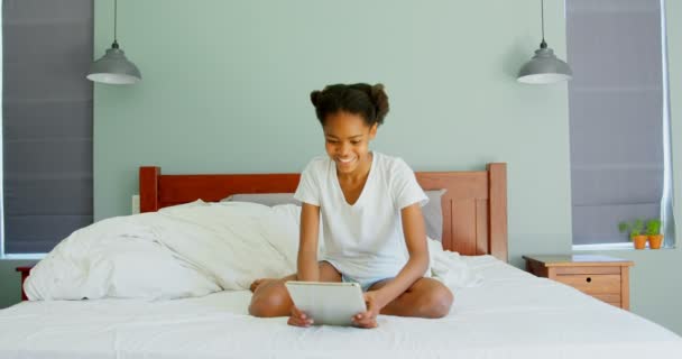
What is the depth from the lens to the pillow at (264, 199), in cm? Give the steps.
Edges: (220, 201), (298, 201)
Real size across the view ≈ 36.8 cm
Size in the image = 298 - 220 = 78 px
Focal length ≈ 540 px
Depth = focal length · real size / size in the image = 540 · 36.8 / 78 = 254.8 cm
